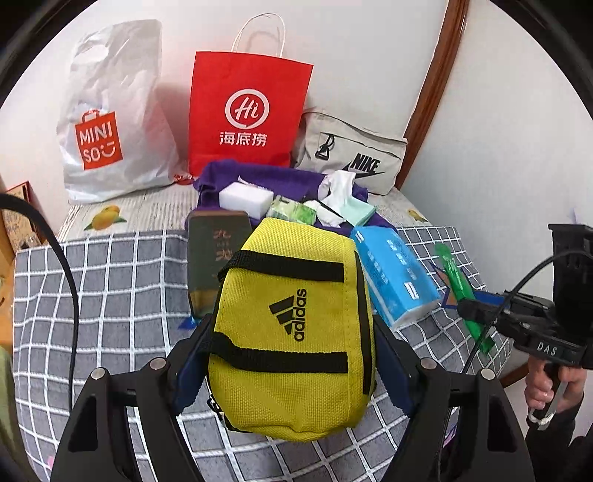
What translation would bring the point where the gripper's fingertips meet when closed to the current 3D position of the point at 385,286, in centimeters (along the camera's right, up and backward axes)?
(12.5, -0.4, -15.7)

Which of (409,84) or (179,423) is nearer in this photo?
(179,423)

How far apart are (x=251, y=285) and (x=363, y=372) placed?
6.6 centimetres

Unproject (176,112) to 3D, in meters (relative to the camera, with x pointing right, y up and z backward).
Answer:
(-0.280, 0.349, -0.412)

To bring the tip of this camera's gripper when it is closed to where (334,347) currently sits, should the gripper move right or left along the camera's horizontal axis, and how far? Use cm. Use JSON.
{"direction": "right", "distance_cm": 1.9}

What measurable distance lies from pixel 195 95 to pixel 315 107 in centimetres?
27.1

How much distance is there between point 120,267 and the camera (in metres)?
0.240

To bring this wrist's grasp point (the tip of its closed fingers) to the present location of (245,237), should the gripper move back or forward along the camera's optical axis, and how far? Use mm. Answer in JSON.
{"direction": "forward", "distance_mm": 129}

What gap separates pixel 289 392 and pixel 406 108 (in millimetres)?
886

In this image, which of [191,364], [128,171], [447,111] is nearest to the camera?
[191,364]

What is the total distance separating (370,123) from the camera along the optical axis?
2.041ft

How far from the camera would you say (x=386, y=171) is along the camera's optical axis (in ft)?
1.827

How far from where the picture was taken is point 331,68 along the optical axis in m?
0.452

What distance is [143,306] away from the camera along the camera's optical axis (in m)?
0.223

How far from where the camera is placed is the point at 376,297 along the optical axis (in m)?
0.307

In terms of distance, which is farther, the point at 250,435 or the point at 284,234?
the point at 250,435

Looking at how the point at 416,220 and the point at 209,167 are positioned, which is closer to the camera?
the point at 209,167

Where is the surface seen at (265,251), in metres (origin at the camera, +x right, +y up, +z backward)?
(-0.014, 0.003, -0.116)

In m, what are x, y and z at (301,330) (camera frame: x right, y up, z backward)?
(0.004, -0.033, -0.100)

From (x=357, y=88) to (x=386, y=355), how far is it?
0.708 meters

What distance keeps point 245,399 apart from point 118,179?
0.411 meters

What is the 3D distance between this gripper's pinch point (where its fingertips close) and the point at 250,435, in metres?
0.137

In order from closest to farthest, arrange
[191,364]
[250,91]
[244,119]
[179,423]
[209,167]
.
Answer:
[191,364], [179,423], [250,91], [244,119], [209,167]

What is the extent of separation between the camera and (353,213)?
42.8cm

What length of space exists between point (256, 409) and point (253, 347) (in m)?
0.027

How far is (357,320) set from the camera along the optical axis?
0.104 m

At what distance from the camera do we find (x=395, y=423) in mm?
195
